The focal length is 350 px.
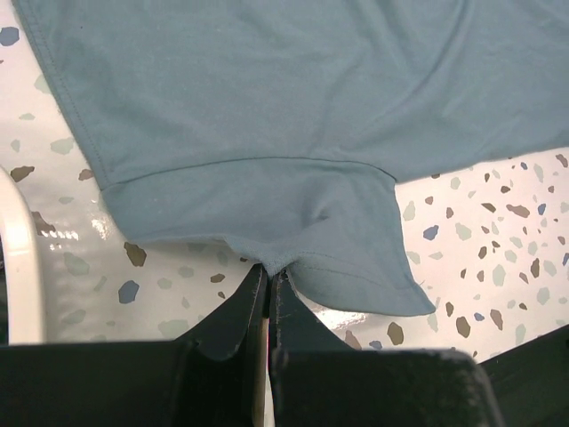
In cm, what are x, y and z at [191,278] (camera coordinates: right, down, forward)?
(-7.0, 4.4, 24.6)

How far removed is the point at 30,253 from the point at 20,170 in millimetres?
113

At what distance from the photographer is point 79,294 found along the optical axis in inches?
8.80

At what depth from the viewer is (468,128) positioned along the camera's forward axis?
35.2cm

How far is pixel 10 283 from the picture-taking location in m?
0.144

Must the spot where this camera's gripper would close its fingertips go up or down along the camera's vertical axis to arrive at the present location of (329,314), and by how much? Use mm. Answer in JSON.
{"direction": "down", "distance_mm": 53}

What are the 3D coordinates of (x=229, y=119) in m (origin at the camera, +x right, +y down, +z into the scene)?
(-0.048, -0.077, 0.276)

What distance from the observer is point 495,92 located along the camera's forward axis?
1.227 ft

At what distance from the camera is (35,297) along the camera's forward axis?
0.145 m

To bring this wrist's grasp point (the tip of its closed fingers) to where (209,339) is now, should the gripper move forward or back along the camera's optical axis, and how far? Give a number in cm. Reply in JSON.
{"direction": "back", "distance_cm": 7.3}

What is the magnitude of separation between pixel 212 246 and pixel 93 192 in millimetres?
89

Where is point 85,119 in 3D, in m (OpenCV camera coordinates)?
(-0.145, -0.069, 0.244)

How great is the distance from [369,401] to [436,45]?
40.9cm

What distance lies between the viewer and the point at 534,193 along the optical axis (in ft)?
1.198

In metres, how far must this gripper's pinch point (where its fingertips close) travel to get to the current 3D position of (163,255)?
0.125

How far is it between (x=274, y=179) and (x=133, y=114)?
115 mm

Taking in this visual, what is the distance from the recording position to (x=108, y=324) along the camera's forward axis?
0.740 ft

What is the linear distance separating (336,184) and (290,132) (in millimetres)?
58

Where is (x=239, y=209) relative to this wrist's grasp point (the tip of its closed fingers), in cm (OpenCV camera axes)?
(-3.0, -3.0, 11.6)

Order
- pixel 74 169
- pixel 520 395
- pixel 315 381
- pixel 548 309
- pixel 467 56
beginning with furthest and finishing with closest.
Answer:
pixel 467 56 > pixel 548 309 > pixel 520 395 > pixel 74 169 > pixel 315 381

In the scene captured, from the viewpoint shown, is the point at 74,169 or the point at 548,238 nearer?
the point at 74,169

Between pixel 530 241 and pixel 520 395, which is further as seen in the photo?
pixel 530 241

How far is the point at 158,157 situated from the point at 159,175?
1.4cm

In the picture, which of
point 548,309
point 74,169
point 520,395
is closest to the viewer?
point 74,169

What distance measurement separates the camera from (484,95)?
368mm

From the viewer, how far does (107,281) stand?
0.230 metres
